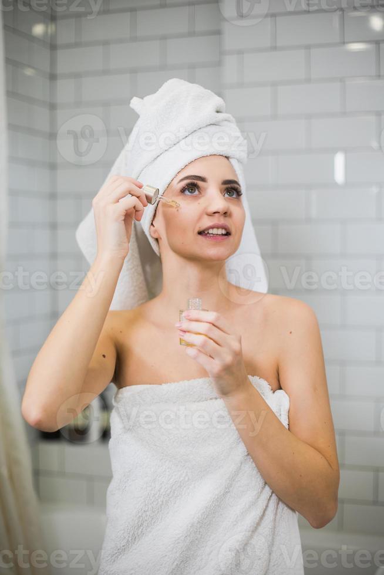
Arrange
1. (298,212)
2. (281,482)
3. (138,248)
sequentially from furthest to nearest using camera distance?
1. (298,212)
2. (138,248)
3. (281,482)

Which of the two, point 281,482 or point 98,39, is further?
point 98,39

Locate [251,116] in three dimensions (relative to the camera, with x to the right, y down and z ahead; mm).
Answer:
(164, -471, 1322)

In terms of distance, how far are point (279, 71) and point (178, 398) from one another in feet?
3.03

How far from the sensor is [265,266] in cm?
135

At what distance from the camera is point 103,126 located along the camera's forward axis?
4.89ft

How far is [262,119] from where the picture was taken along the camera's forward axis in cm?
132

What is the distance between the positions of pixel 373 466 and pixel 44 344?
3.22ft

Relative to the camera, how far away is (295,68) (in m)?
1.29

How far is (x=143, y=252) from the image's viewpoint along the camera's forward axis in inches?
43.9

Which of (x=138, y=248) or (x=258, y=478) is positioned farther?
(x=138, y=248)

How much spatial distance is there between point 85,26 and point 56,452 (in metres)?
1.33

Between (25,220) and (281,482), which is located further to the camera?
(25,220)

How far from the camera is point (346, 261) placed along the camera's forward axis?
4.23ft

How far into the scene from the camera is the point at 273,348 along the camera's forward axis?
3.04ft

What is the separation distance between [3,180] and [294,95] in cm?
79

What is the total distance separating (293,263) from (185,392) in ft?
1.98

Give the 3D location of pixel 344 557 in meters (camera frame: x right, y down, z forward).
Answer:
(0.42, 0.74, 1.31)

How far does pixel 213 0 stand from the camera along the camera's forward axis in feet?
4.60

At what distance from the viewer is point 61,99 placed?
1.46 m

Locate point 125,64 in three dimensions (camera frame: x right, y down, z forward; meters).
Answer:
(-0.20, -0.68, 1.45)

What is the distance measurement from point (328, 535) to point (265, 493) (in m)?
0.66

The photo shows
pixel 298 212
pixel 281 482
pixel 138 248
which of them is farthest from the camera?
pixel 298 212
